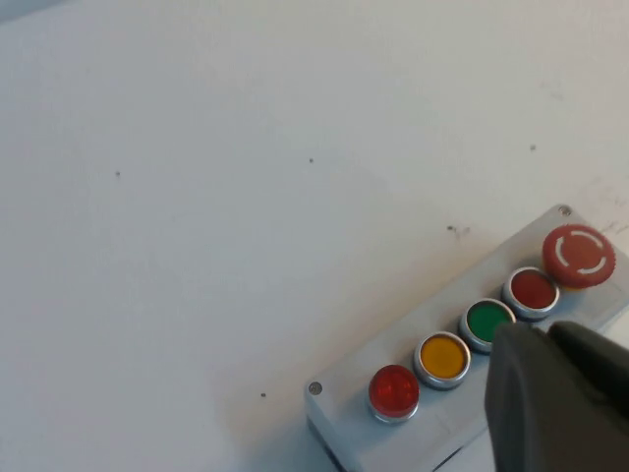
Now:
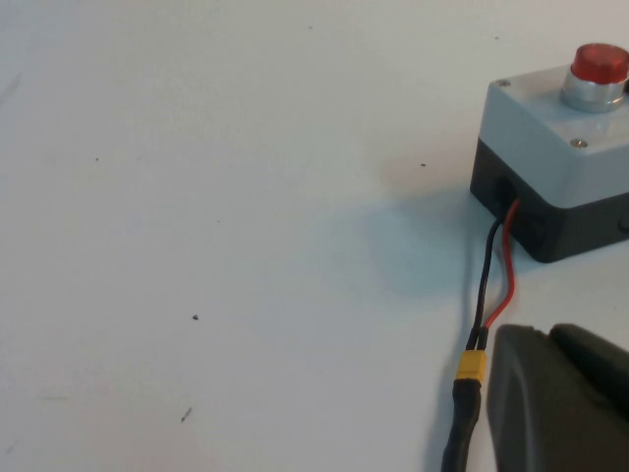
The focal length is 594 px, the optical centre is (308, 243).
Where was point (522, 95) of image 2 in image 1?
[332, 406]
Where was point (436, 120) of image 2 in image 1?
[265, 316]
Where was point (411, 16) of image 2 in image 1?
[218, 136]
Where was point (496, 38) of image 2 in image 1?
[307, 167]
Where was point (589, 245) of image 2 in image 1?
out of view
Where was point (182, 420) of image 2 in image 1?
out of view
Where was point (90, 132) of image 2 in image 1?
out of view
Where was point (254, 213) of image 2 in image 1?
out of view
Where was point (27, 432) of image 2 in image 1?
out of view
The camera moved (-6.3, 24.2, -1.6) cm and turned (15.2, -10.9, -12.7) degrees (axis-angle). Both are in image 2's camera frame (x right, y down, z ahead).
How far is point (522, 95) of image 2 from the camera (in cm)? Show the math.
Same point in image 1: (332, 406)
Lens distortion: small
With the camera's turn undone = (332, 406) rotated by (-15.2, 10.9, 12.7) degrees = (396, 614)
Shift in y = 614 − 95 = 519 px
Pixels from centre = 614 − 243 = 371 px
Depth = (focal length × move down − pixels from centre × move ahead) ÷ shift = (594 × 24.2 − 371 × (-1.6)) ÷ 519 = (14374.8 − (-593.6)) ÷ 519 = 14968.4 ÷ 519 = 28.8 cm
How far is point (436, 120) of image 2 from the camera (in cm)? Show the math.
Same point in image 1: (265, 316)
Lens distortion: small
With the camera's turn undone = (265, 316) rotated by (-15.2, 10.9, 12.7) degrees = (345, 485)
Shift in y = 485 − 120 = 365 px
Pixels from centre = 485 − 243 = 242 px
Depth = (focal length × move down − pixels from centre × move ahead) ÷ shift = (594 × 24.2 − 242 × (-1.6)) ÷ 365 = (14374.8 − (-387.2)) ÷ 365 = 14762 ÷ 365 = 40.4 cm
